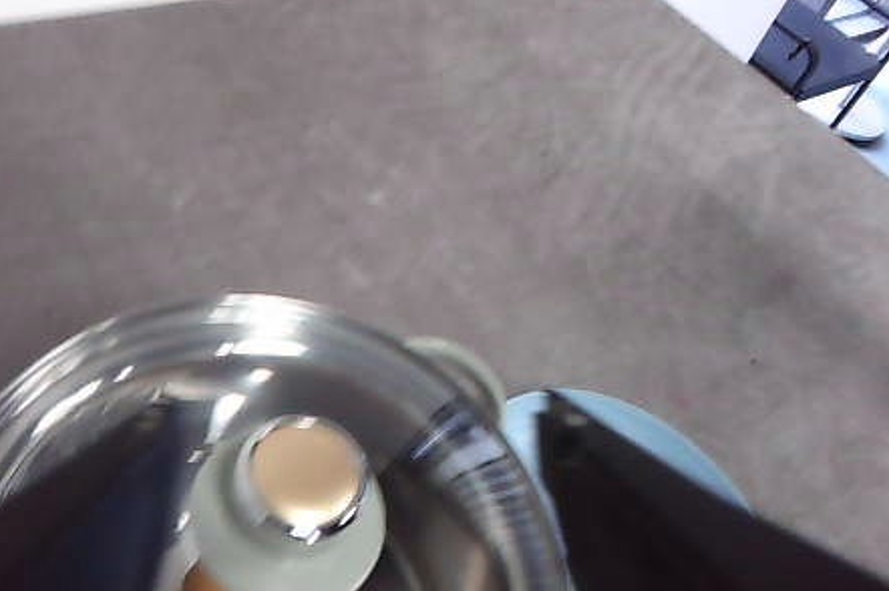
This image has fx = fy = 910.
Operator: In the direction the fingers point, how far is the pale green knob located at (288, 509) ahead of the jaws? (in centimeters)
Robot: That'd be 13.7 cm.
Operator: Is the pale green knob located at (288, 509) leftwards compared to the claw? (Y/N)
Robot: Y.
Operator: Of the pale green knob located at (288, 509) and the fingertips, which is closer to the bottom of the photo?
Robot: The pale green knob located at (288, 509) is closer to the bottom edge than the fingertips.
